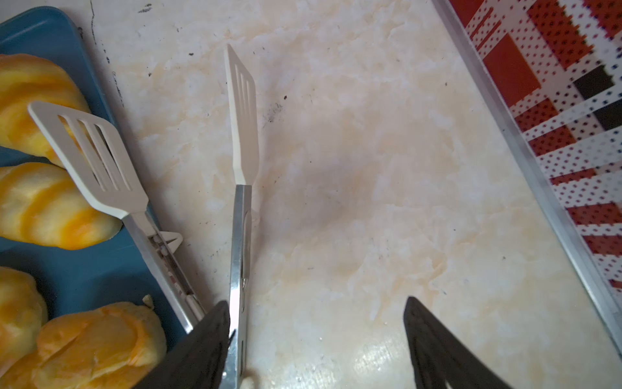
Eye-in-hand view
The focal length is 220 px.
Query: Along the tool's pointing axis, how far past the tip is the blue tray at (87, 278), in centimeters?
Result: roughly 7 cm
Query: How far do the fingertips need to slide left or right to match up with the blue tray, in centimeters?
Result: left: 19 cm
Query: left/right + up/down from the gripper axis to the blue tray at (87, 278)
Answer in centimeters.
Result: left: 19 cm / down: 6 cm
